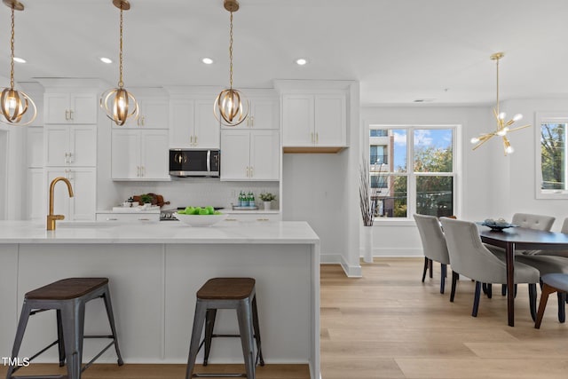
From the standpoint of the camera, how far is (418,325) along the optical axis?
9.37ft

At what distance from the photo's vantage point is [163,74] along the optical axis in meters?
4.10

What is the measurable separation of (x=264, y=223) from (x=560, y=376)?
2288 mm

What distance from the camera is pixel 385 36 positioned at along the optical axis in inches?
124

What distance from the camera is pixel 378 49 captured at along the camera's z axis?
3422 mm

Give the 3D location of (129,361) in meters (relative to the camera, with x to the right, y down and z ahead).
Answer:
(-1.03, 1.15, 2.16)

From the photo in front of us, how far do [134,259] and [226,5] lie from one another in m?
2.02

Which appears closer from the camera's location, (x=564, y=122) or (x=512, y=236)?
(x=512, y=236)

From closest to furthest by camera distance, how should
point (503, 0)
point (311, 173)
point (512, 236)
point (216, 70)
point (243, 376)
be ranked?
point (243, 376) < point (503, 0) < point (512, 236) < point (216, 70) < point (311, 173)

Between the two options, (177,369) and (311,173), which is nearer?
(177,369)

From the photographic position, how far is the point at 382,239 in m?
5.62

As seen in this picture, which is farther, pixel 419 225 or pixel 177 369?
pixel 419 225

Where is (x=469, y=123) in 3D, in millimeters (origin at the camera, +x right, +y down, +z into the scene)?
(3178, -1122, 5559)

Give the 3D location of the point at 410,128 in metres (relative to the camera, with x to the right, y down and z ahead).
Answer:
(2.21, -1.07, 5.70)

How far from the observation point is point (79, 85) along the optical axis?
171 inches

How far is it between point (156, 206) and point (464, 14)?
4.29 metres

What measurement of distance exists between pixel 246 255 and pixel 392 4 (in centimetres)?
225

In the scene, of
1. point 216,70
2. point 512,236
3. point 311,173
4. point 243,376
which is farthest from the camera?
point 311,173

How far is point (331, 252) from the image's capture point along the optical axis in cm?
515

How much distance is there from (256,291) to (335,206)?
3.14 m

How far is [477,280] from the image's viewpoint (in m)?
3.04

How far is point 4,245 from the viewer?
2.14m

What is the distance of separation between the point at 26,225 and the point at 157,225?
1.08 metres
